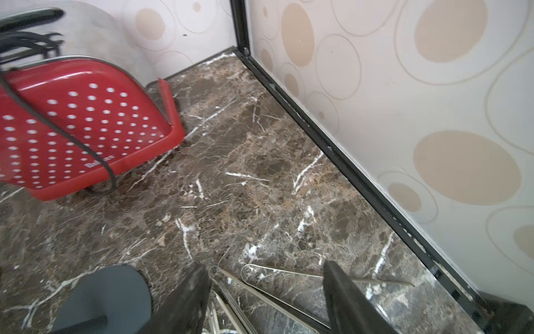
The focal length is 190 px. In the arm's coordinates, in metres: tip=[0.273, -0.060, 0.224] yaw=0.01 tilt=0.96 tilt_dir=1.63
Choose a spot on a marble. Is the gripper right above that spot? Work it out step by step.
Marble: pixel (245, 197)
Spot straight below the gripper: (276, 273)
Error right in the picture ~ -0.053 m
Error up in the picture ~ 0.111 m
Picture right, in the arm's axes = (cos(yaw), sin(yaw)) = (cos(0.01), sin(0.01)) = (1.000, 0.010)
Picture up, in the arm's axes = (-sin(yaw), cos(yaw)) = (-0.010, 1.000)
Move = error right * picture right + error up * picture up = -0.053 * (1.000, 0.010) + 0.111 * (-0.010, 1.000) = (-0.054, 0.110) m
New position = tip + move = (0.273, -0.060) + (-0.054, 0.110) = (0.219, 0.050) m
Distance to move = sqrt((-0.054)**2 + 0.110**2) = 0.123 m
Lined up (within 0.02 m)? 0.123 >= 0.02, so no
